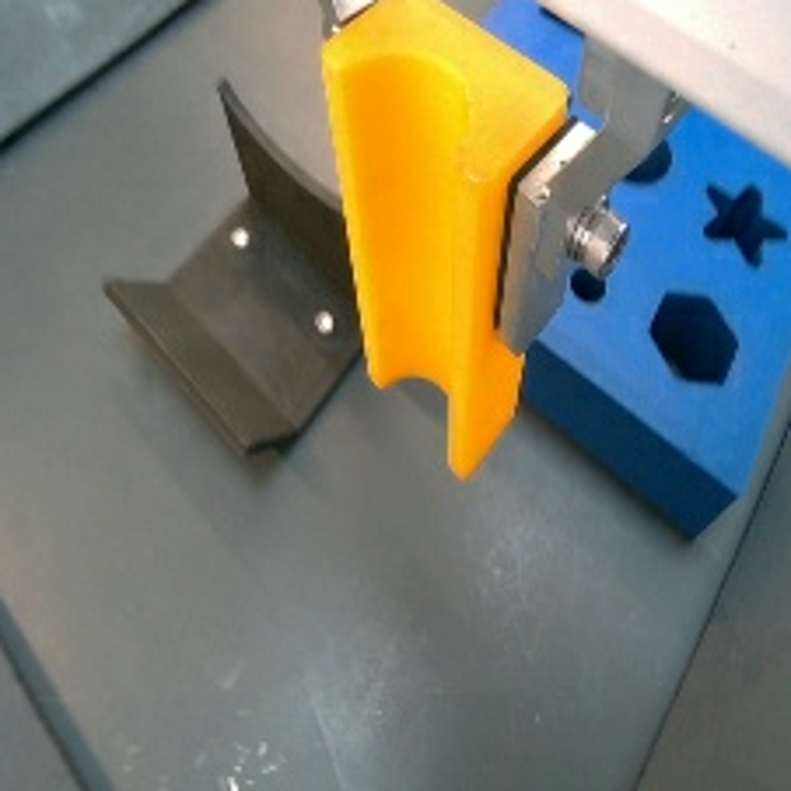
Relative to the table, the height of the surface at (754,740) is 3.4cm.
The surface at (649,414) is 5.0cm above the table.
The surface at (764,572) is 2.0cm above the table.
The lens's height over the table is 28.0cm.
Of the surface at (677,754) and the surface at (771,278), the surface at (771,278) is higher.
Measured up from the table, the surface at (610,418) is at 3.6cm.
